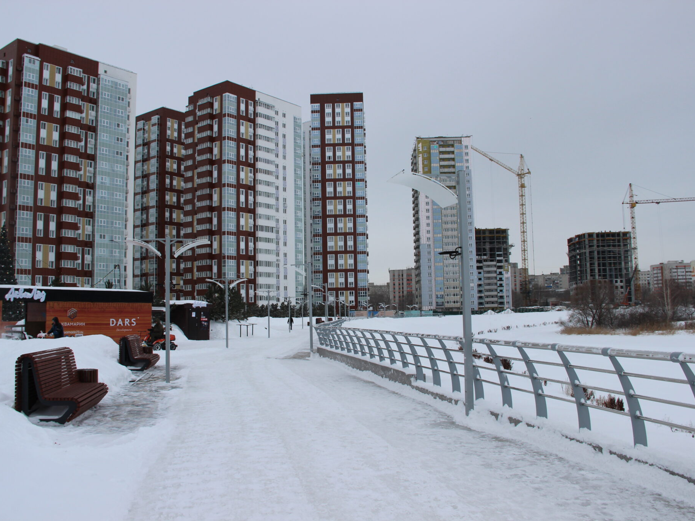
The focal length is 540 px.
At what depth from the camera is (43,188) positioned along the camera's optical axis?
7533 cm

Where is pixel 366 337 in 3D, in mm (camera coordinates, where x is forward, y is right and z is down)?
(17966, 616, 2563)

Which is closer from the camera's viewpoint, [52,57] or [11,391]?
[11,391]

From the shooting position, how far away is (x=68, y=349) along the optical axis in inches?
415

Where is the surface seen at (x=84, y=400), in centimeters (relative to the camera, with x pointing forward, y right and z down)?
(861, -422, 225)

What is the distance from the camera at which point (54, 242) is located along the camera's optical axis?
3003 inches

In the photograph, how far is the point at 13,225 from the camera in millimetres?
73705

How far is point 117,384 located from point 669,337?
35.2 m

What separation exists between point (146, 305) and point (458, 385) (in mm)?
24838

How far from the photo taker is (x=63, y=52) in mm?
79096

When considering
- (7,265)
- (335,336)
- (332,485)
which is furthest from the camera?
(7,265)

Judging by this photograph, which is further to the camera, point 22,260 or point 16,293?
point 22,260

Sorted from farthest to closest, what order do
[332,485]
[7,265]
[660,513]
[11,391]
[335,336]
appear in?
1. [7,265]
2. [335,336]
3. [11,391]
4. [332,485]
5. [660,513]

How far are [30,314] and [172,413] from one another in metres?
22.3

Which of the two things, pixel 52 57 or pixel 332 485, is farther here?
pixel 52 57

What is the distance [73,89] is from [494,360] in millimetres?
86001

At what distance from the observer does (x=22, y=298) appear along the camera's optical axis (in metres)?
26.8

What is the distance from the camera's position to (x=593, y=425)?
777 centimetres

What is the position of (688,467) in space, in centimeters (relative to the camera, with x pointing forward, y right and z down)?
(519, 324, 197)

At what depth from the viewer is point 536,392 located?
24.7 ft

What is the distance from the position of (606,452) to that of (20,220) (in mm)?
82594

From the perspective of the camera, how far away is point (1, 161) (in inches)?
3013

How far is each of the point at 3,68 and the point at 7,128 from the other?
9.20 meters
